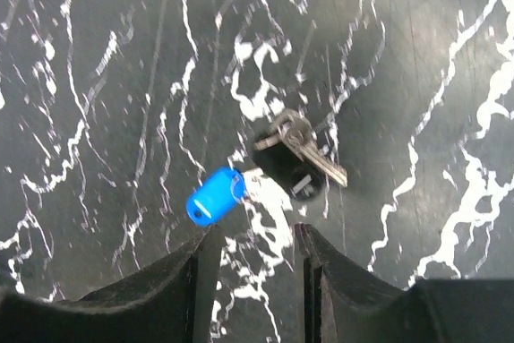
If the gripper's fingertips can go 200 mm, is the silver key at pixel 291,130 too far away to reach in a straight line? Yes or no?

no

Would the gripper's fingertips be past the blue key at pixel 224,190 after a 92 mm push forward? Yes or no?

yes

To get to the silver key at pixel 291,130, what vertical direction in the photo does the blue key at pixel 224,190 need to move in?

up

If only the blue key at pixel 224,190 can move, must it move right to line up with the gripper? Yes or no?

yes

